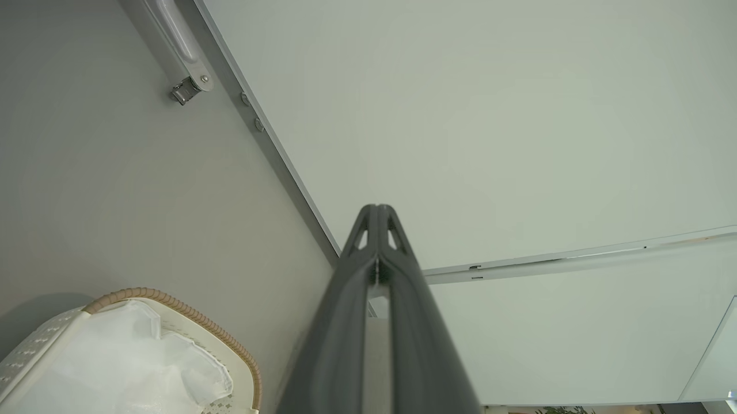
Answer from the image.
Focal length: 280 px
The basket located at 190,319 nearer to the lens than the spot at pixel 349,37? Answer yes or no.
yes

